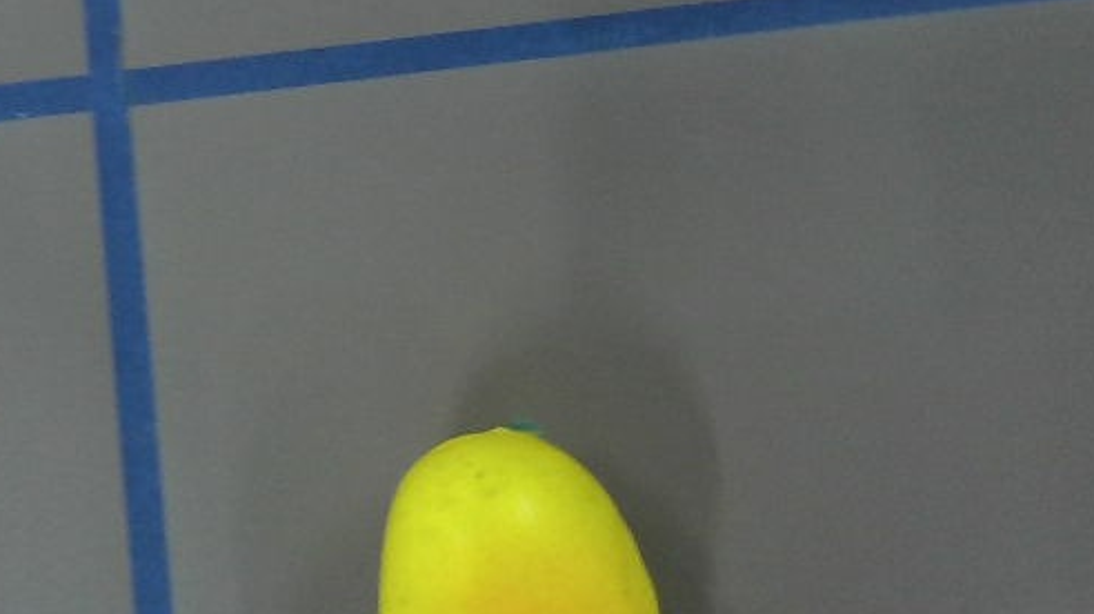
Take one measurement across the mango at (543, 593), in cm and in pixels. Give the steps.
Real span ≈ 6.1 cm
Edge pixels: (381, 593), (654, 593)
Apparent span = 654 - 381 = 273 px
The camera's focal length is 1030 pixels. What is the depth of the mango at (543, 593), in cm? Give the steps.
Distance from the camera = focal length × real span / apparent span = 1030 × 6.1 / 273 = 23.0 cm
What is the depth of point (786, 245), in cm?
27.2
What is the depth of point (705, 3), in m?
0.27
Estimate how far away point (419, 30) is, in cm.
27.4
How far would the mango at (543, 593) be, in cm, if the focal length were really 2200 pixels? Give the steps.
Distance from the camera = focal length × real span / apparent span = 2200 × 6.1 / 273 = 49.2 cm
